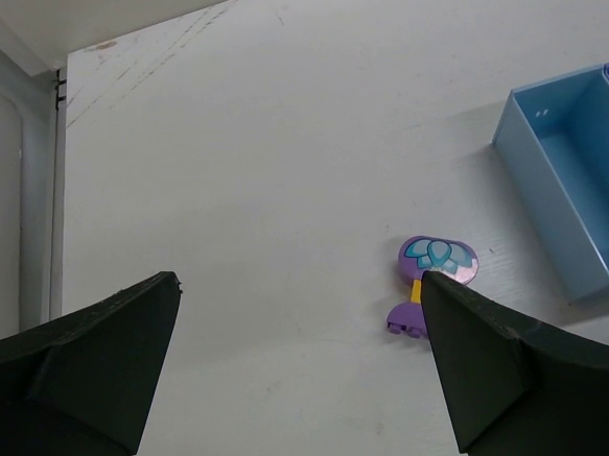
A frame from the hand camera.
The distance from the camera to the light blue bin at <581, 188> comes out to 0.356 m.
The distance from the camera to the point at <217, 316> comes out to 0.377 m.
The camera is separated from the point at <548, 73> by 0.408 m.
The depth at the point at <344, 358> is 0.341 m.
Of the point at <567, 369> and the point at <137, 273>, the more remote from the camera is the point at <137, 273>.
